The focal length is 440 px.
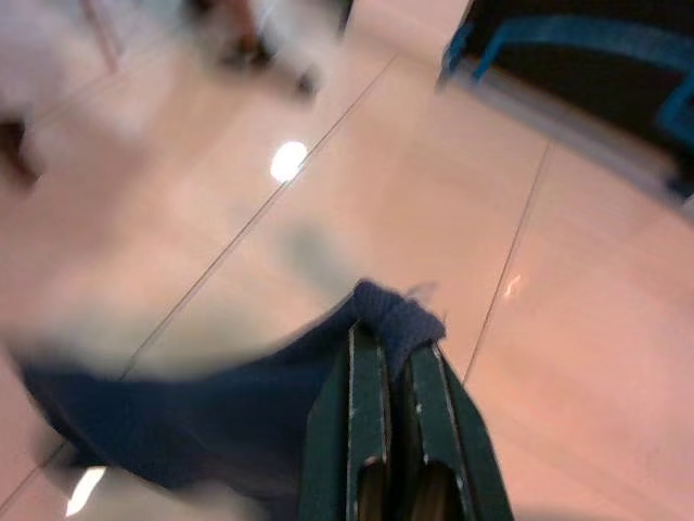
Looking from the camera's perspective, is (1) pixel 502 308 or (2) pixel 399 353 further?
(1) pixel 502 308

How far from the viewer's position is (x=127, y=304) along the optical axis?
2.769ft

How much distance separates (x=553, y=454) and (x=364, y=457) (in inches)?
35.71

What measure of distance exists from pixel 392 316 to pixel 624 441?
0.990 meters

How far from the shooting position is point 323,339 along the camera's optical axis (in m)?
0.110

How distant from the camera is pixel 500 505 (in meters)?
0.064

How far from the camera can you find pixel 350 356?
0.276 feet

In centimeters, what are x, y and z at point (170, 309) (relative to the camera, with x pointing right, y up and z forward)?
(-34.1, -10.2, 85.2)

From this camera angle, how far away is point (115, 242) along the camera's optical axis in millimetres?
899

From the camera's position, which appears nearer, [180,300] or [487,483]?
[487,483]

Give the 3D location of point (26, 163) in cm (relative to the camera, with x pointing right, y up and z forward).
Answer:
(-67.5, 19.7, 92.9)

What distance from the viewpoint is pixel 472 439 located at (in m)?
0.072

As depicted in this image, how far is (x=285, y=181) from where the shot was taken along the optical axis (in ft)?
3.436

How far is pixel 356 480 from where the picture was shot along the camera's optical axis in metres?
0.065

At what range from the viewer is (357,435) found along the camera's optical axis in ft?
0.226

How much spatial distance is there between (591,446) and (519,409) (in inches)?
5.97

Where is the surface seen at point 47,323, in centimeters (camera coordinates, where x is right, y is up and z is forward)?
(-55.2, -12.3, 80.9)

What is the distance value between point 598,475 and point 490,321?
337 mm

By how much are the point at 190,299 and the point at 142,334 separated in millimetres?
106

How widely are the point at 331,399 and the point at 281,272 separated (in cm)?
85.8
